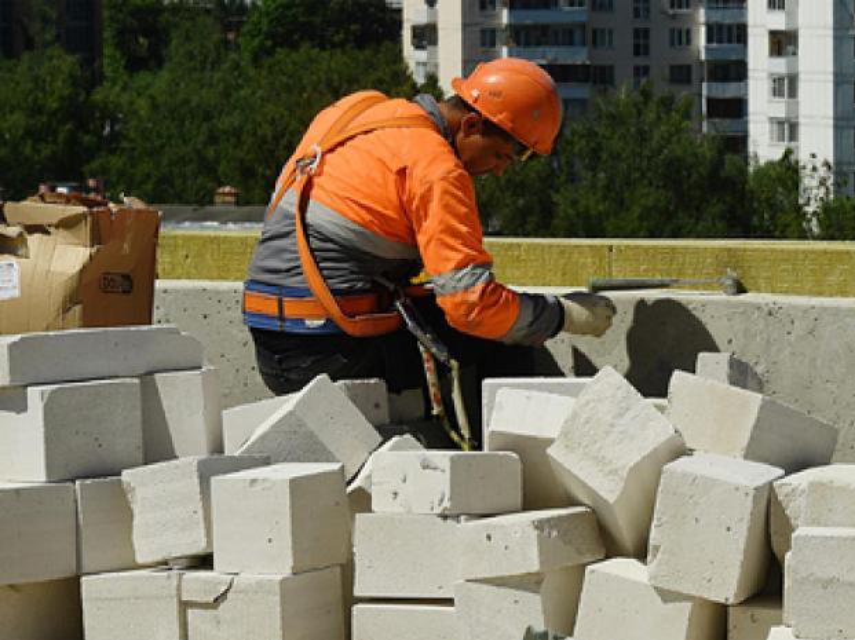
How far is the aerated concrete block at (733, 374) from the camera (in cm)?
1464.1
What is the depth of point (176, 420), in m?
14.516
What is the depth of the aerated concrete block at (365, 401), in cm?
1507.8
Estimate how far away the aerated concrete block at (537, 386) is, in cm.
1432.0
